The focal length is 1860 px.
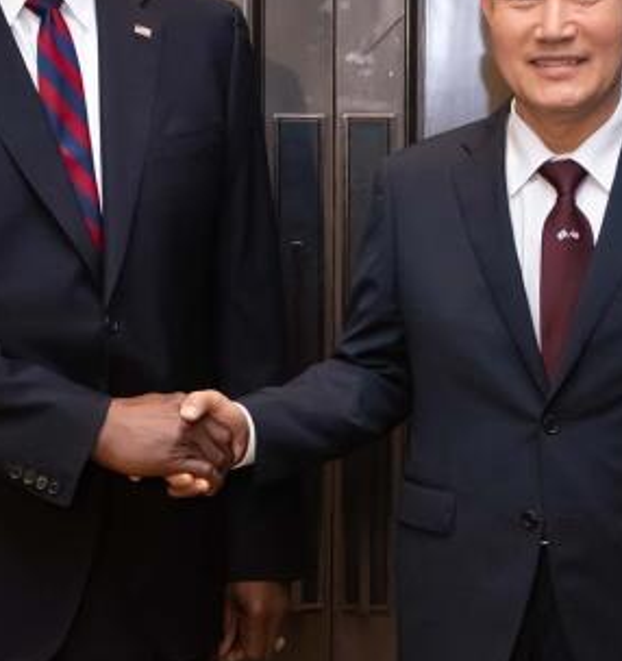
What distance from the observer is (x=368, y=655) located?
10.3ft

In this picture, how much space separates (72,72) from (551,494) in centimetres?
76

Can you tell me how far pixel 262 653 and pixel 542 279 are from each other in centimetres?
65

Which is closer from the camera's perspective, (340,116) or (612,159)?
(612,159)

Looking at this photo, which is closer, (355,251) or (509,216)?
(509,216)

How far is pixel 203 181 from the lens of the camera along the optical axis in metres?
2.29

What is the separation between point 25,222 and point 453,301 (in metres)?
0.51

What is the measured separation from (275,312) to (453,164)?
1.00 feet

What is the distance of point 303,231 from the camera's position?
9.94ft

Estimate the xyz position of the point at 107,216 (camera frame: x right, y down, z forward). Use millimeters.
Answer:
(-241, -135, 2198)

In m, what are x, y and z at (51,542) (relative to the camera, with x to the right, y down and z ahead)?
(-0.31, 0.25, 2.22)

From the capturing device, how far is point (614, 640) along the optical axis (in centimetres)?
212

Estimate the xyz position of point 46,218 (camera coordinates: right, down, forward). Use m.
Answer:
(-0.31, -0.13, 2.17)

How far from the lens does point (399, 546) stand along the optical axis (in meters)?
2.25

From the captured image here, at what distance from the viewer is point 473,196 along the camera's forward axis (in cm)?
222

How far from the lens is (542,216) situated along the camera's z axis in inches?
87.1

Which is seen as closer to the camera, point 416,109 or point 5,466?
point 5,466

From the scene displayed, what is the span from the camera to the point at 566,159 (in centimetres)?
220

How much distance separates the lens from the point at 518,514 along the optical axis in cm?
213

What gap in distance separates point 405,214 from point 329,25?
2.69ft

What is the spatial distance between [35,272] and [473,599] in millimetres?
634
